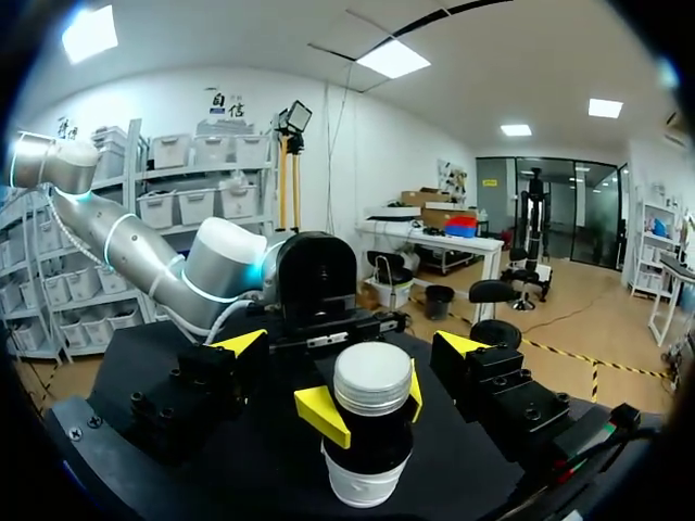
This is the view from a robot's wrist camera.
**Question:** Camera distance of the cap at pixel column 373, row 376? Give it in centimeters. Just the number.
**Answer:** 10

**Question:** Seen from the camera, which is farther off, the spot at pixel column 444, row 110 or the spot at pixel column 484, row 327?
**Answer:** spot at pixel column 444, row 110

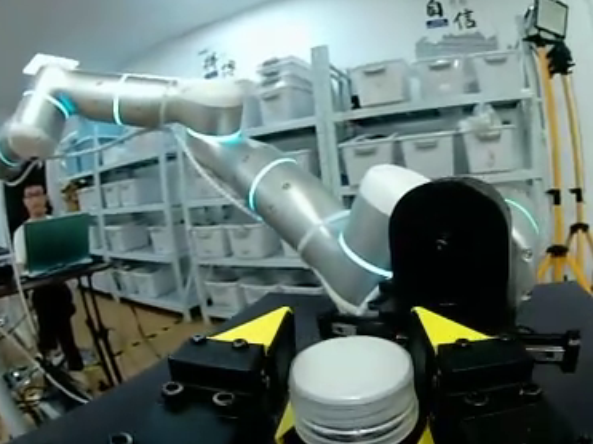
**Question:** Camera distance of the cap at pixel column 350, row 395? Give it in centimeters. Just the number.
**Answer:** 8

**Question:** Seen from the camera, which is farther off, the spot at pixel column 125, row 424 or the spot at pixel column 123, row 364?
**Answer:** spot at pixel column 123, row 364

